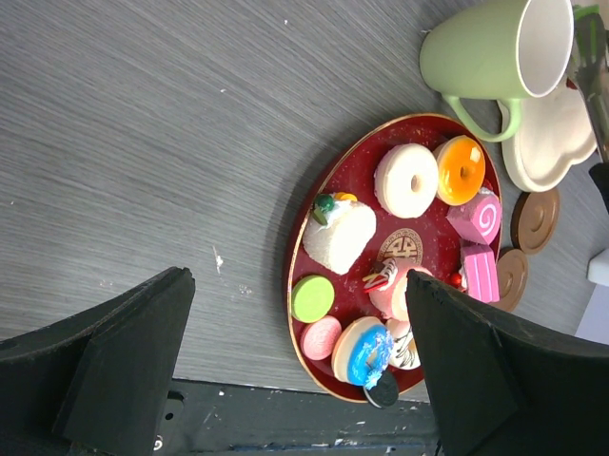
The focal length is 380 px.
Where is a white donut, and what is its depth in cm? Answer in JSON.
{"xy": [407, 181], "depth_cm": 33.4}
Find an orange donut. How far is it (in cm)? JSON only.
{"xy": [459, 168], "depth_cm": 36.9}
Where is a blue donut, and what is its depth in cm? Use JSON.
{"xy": [365, 349], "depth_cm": 34.2}
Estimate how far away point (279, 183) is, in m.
0.303
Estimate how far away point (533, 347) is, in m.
0.068
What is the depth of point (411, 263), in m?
0.365
